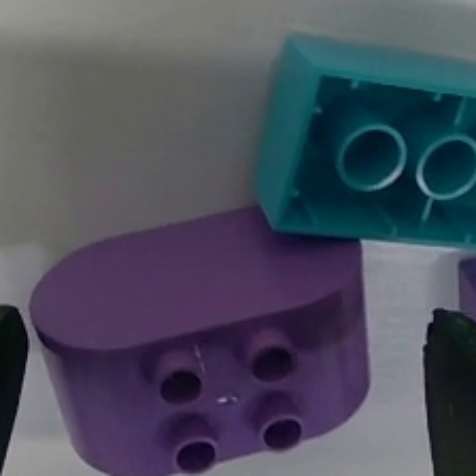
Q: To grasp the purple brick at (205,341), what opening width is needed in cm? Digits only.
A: 5.8
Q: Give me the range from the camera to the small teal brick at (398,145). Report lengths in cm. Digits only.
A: 15.1
